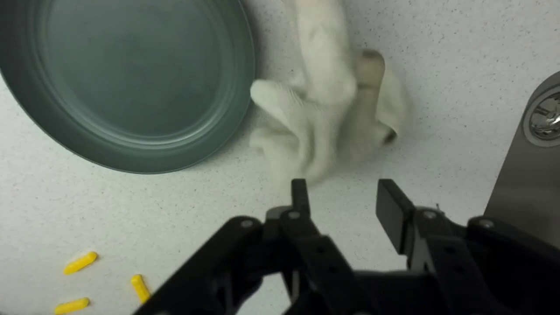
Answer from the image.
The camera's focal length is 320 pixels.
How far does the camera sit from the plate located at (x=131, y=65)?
34.8 cm
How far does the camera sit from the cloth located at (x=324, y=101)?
30.2 cm
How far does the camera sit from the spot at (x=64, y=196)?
42.6 cm
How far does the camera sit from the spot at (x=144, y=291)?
49.5 cm
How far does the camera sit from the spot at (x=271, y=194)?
43.0 cm
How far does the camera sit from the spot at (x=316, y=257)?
9.4 cm
